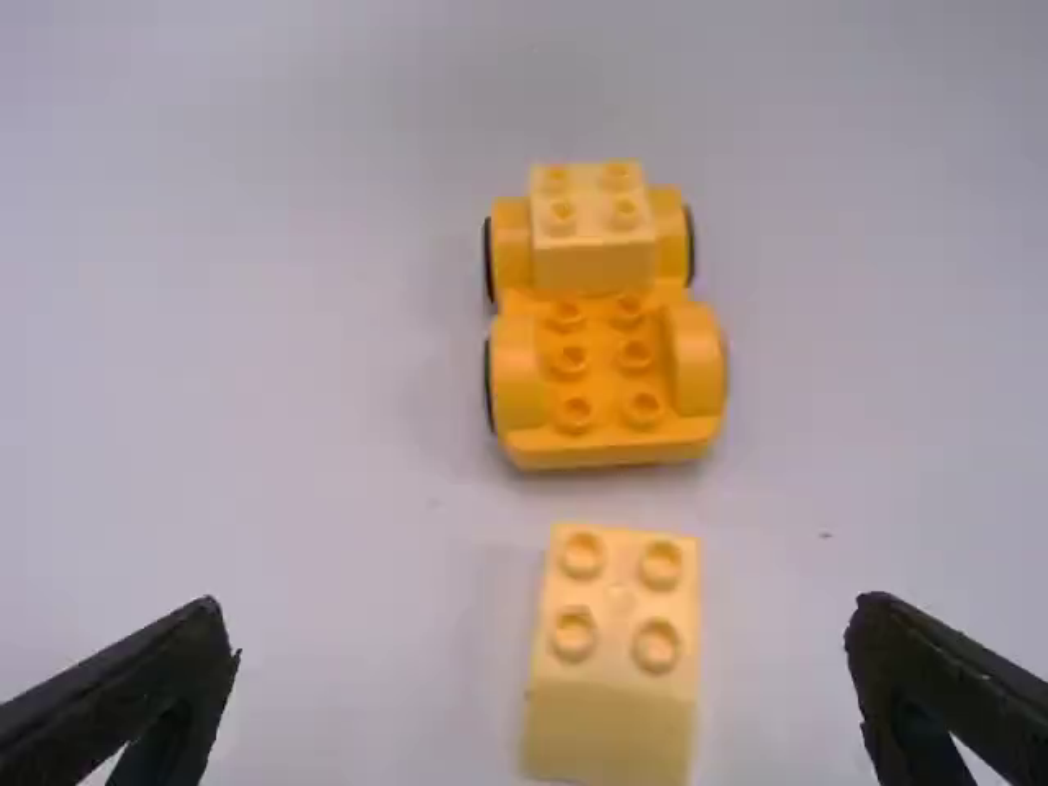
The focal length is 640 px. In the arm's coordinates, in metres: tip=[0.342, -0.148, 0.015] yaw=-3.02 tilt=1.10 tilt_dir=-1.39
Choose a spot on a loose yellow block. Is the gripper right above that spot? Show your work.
Loose yellow block: pixel (614, 657)
Where the gripper would land: (562, 684)
Gap right in the picture ≈ 0.010 m
Gap up in the picture ≈ 0.005 m
Picture right, in the arm's axes = (cos(yaw), sin(yaw)) = (cos(-3.02), sin(-3.02)) = (-0.993, -0.121)
Picture up, in the arm's axes = (-sin(yaw), cos(yaw)) = (0.121, -0.993)
Move = gap right * picture right + gap up * picture up = 0.010 * (-0.993, -0.121) + 0.005 * (0.121, -0.993) = (-0.009, -0.006) m
Goal = tip + move = (0.342, -0.148) + (-0.009, -0.006) = (0.333, -0.154) m
Distance to move = sqrt((-0.009)^2 + (-0.006)^2) = 0.011 m
Lined up (within 0.02 m)? 0.011 < 0.02, so yes
